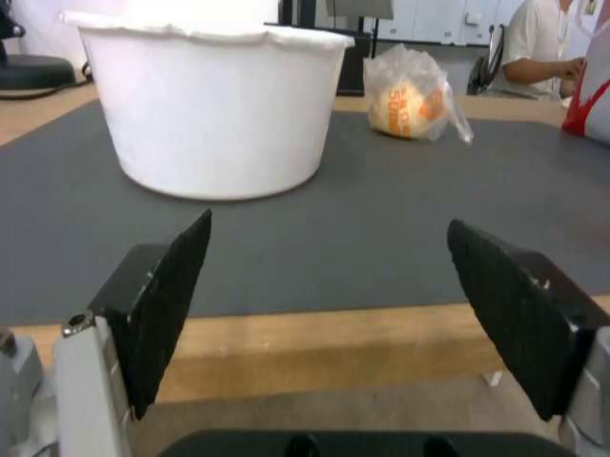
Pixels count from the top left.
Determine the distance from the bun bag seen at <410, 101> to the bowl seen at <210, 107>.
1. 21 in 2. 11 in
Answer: 2
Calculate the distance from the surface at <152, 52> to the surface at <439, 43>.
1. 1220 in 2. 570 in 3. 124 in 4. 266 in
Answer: 3
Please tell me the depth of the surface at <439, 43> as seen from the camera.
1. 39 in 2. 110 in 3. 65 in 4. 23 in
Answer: 2
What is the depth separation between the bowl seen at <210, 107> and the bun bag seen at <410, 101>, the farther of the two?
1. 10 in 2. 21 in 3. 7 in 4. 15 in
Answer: 3
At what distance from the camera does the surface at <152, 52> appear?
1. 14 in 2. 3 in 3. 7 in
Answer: 3
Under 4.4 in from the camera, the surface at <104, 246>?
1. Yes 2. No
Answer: 2
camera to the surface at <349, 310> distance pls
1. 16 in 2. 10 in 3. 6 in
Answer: 3
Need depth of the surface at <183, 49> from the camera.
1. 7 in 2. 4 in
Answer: 1
